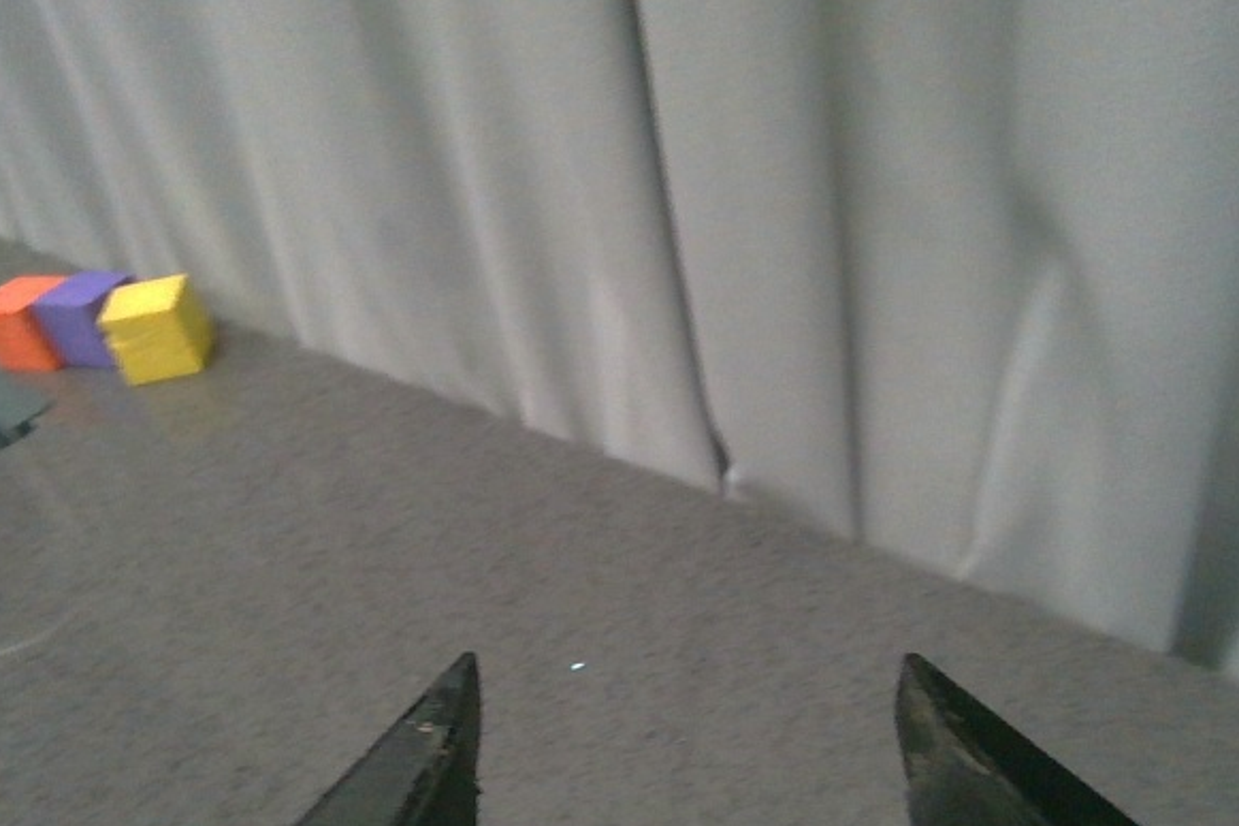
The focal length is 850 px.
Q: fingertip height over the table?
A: 25.1 cm.
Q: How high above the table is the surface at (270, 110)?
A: 20.5 cm.
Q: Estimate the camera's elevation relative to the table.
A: 33.2 cm.
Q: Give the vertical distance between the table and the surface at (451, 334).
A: 6.5 cm.
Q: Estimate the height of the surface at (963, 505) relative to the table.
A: 3.9 cm.
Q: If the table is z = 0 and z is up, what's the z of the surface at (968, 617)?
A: 0.0 cm.
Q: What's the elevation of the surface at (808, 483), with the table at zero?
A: 3.5 cm.
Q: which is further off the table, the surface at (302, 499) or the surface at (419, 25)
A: The surface at (419, 25).
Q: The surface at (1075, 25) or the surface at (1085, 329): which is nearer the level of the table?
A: The surface at (1085, 329).
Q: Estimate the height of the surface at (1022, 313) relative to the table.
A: 14.9 cm.
